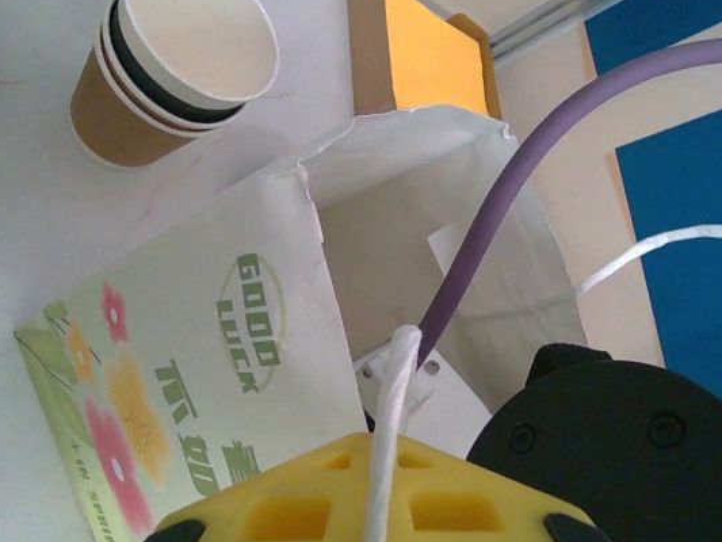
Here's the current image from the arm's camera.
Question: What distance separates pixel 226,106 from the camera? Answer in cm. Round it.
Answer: Roughly 28 cm from the viewpoint.

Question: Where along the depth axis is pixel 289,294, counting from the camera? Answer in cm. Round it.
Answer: The camera is 13 cm from pixel 289,294.

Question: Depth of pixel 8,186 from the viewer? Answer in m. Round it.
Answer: Approximately 0.31 m.

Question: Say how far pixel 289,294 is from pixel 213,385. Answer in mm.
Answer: Roughly 50 mm.

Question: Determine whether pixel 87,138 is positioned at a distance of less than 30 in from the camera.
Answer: Yes.

